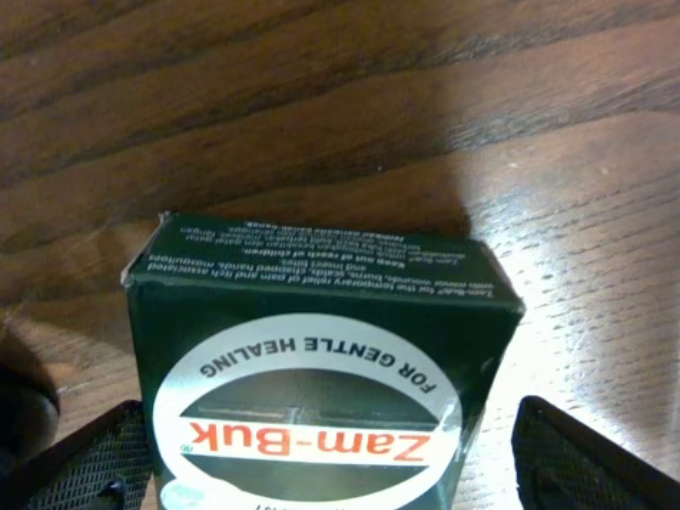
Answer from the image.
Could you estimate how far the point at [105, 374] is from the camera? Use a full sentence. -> The range from the camera to the point at [105, 374] is 0.110 meters.
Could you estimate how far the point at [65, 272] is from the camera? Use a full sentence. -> The range from the camera to the point at [65, 272] is 0.096 meters.
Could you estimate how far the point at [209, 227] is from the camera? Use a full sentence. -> The range from the camera to the point at [209, 227] is 0.087 meters.
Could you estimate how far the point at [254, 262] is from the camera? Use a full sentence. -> The range from the camera to the point at [254, 262] is 0.077 meters.
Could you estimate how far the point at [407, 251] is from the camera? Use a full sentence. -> The range from the camera to the point at [407, 251] is 0.086 meters.
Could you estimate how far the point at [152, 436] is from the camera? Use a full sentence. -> The range from the camera to the point at [152, 436] is 0.084 meters.
